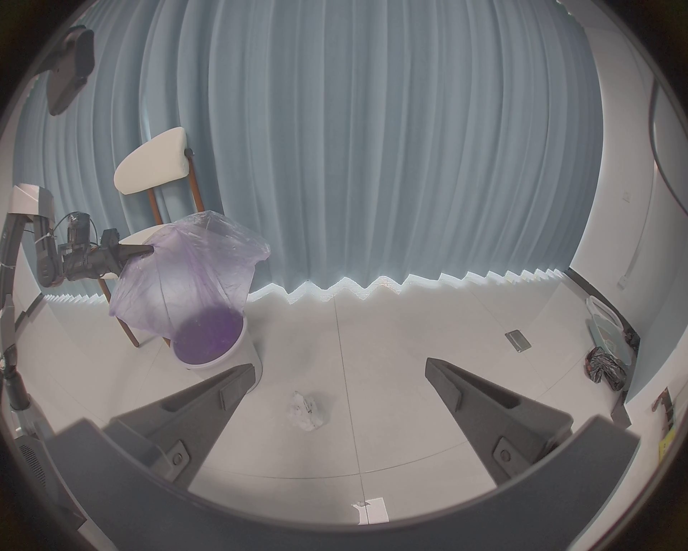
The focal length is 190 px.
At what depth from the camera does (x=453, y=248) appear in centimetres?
87.7

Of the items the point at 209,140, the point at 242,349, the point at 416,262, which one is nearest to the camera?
the point at 242,349

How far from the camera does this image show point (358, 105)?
53.3 cm

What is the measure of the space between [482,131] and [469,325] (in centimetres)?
86.4

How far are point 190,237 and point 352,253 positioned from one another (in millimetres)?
667

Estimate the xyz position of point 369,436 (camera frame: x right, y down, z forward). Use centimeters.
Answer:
(7.2, 43.8, 41.1)

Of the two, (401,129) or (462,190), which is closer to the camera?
(401,129)

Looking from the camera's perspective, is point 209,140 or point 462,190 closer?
point 209,140

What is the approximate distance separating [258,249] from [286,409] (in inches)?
18.19

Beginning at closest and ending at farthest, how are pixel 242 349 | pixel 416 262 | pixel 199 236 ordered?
pixel 199 236 < pixel 242 349 < pixel 416 262

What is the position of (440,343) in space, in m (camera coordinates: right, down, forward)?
(0.388, 0.266, 0.667)

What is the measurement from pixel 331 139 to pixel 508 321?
1128 millimetres

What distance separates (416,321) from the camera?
769 mm

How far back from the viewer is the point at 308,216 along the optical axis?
0.74 m

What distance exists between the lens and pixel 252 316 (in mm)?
775

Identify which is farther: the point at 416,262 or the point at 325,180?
the point at 416,262

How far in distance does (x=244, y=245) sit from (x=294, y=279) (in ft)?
1.67

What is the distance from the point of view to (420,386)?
0.53 m

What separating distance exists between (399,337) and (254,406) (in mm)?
571

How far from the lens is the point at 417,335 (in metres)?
0.70

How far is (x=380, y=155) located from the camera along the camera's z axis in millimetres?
582

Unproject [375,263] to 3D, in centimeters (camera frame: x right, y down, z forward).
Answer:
(15.0, -6.2, 86.2)

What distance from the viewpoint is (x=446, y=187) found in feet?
2.30
